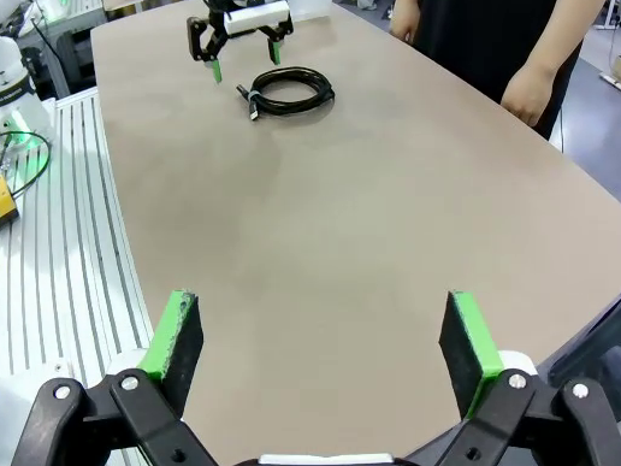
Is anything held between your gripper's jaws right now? No, the jaws are open with nothing between them.
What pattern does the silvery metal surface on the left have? Long parallel grooves
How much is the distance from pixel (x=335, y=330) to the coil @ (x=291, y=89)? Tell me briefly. Just about 0.445m.
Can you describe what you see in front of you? My open gripper, with black and green fingers, is above a plain tan tabletop with a coiled black cable toward the far side. Another gripper with green tips is near the cable, and a person in dark clothing stands at the right edge of the table. A grooved metal surface with some equipment on it is on the left.
